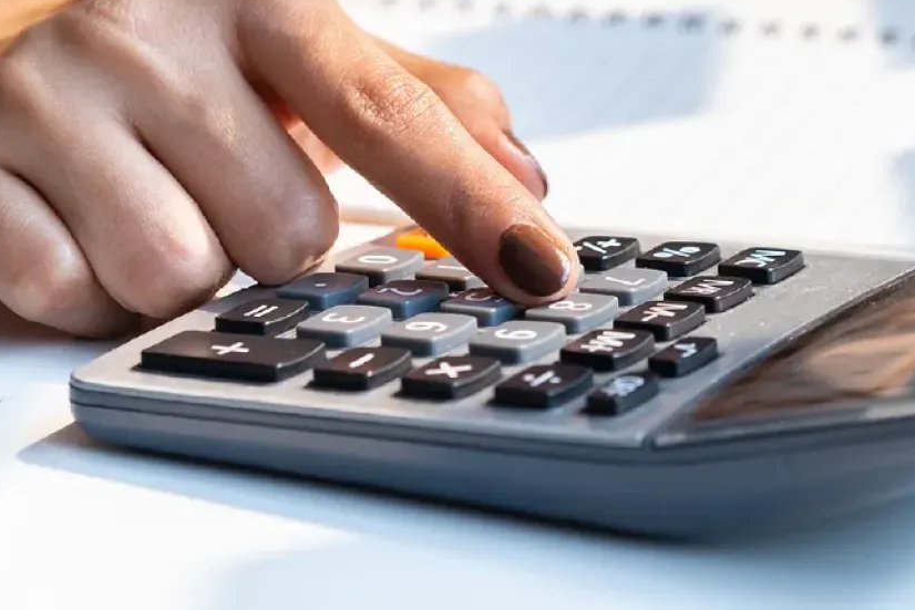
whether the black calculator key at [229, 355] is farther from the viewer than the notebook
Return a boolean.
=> False
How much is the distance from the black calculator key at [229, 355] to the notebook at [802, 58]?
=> 22.4 cm
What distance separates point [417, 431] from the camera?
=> 44.1 cm
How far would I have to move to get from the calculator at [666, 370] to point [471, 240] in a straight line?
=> 5.0 cm
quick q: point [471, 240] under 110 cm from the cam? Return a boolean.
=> True
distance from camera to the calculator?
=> 45.1 cm
